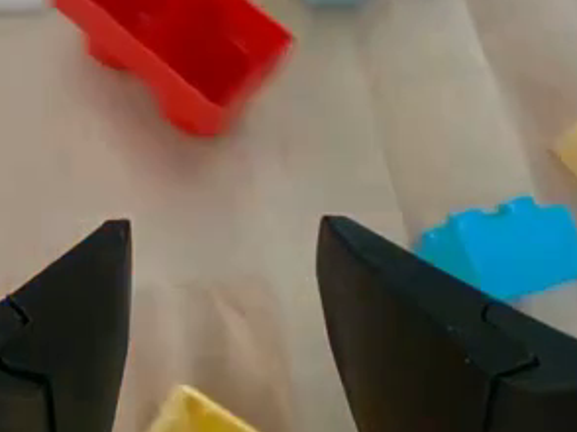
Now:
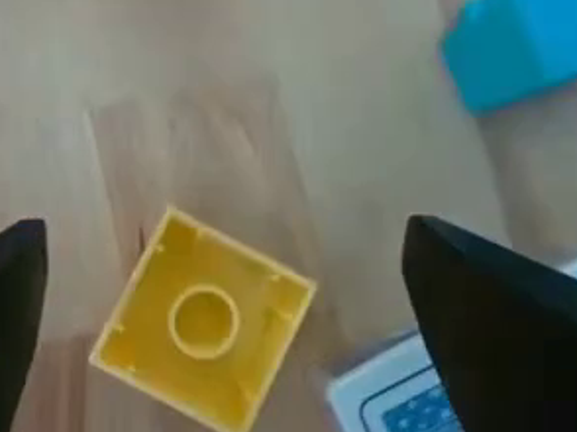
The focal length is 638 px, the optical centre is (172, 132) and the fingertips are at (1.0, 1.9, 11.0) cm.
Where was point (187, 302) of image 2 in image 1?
out of view
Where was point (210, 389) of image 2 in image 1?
out of view
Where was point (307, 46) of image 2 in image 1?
[298, 254]
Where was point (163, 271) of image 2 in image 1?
out of view
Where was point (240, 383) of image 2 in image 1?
out of view
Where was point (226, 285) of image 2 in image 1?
out of view
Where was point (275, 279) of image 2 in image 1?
out of view
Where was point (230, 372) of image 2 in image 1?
out of view
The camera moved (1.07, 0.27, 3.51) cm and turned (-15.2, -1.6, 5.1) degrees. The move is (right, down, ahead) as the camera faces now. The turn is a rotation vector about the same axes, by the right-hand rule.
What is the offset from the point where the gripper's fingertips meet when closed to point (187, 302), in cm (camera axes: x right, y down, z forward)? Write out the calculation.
Same point in image 1: out of view, so can't triangulate
Estimated depth ≈ 12.0 cm
Right of the camera = (x - centre x) * depth / focal length = (187 - 172) * 12.0 / 638 = 0.3 cm
Down from the camera = (y - centre y) * depth / focal length = (302 - 132) * 12.0 / 638 = 3.2 cm
From the fingertips = (right, down, depth) - fingertips = (0.3, 3.2, 12.0) - (1.0, 1.9, 11.0) = (-0.7, 1.3, 1.0) cm
Between the fingers? maybe
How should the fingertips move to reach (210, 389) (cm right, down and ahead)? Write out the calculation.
Same point in image 1: out of view, so can't triangulate
Estimated depth ≈ 11.6 cm
Right of the camera = (x - centre x) * depth / focal length = (210 - 172) * 11.6 / 638 = 0.7 cm
Down from the camera = (y - centre y) * depth / focal length = (389 - 132) * 11.6 / 638 = 4.7 cm
From the fingertips = (right, down, depth) - fingertips = (0.7, 4.7, 11.6) - (1.0, 1.9, 11.0) = (-0.3, 2.8, 0.6) cm
Between the fingers? no
